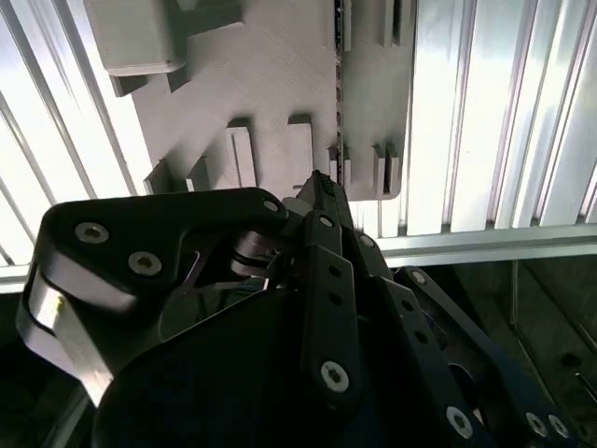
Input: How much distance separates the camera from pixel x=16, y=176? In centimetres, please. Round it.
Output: 32 centimetres
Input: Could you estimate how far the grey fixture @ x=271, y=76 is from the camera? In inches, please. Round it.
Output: 10 inches
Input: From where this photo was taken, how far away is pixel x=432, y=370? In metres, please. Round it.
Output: 0.07 metres
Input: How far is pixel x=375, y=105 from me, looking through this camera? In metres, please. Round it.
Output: 0.27 metres
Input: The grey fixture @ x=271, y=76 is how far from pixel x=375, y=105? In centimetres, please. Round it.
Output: 8 centimetres
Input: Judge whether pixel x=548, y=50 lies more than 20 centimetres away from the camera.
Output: yes
